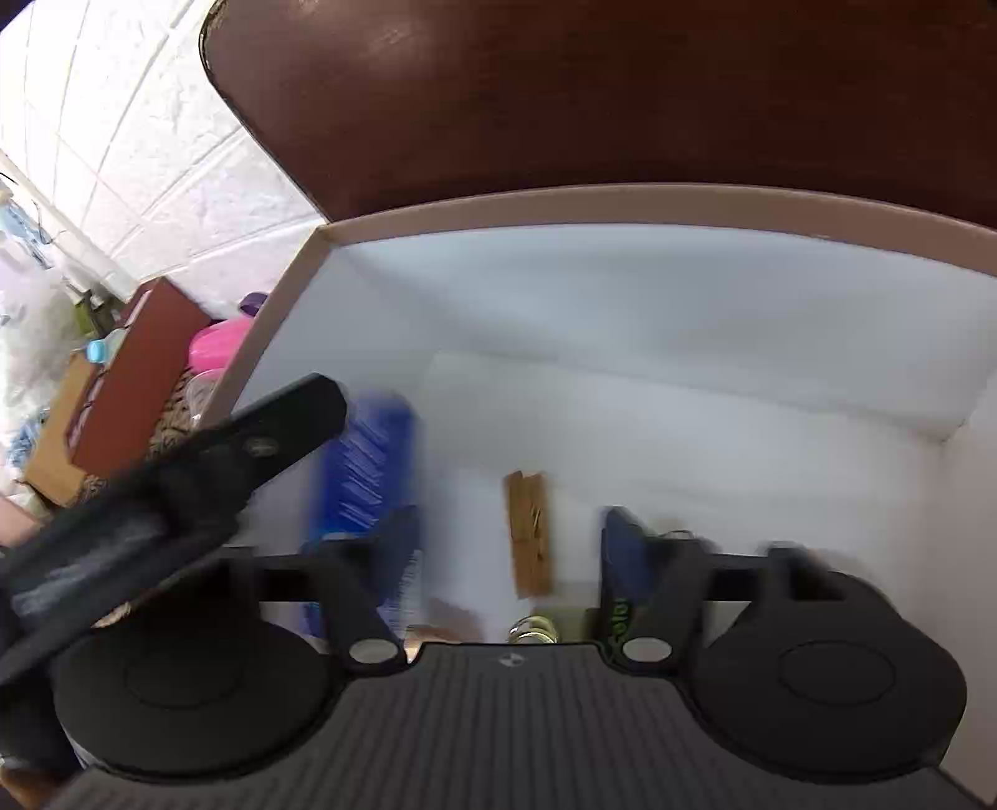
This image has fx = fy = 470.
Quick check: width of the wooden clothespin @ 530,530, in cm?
1.9 centimetres.
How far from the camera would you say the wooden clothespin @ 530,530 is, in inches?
8.5 inches.
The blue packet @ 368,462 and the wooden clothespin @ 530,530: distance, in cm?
9.5 centimetres.
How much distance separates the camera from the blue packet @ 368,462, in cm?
24.3 centimetres.
